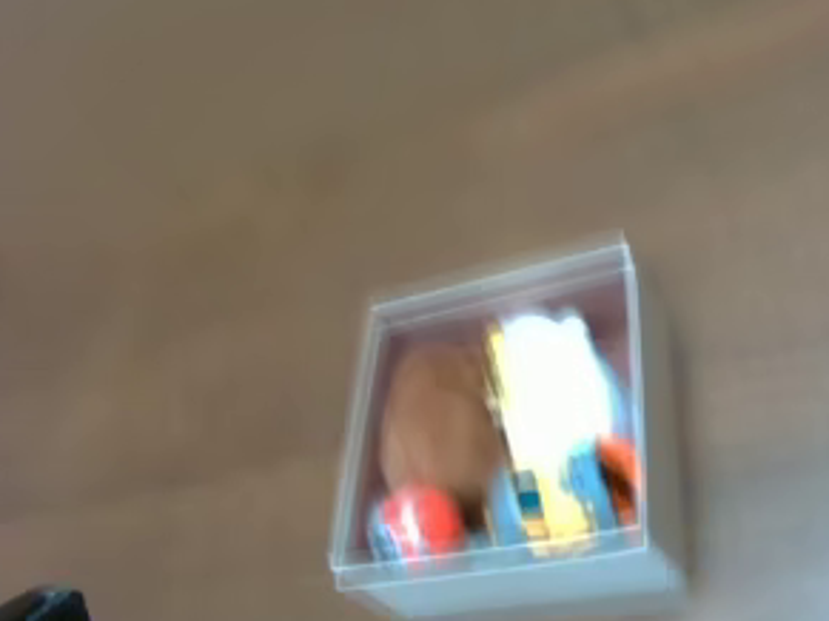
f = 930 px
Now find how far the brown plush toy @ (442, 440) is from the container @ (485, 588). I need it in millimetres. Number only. 97
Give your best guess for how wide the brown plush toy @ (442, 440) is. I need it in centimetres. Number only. 6.8
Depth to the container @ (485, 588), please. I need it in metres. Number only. 0.540
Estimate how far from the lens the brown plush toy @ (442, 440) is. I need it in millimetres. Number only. 587
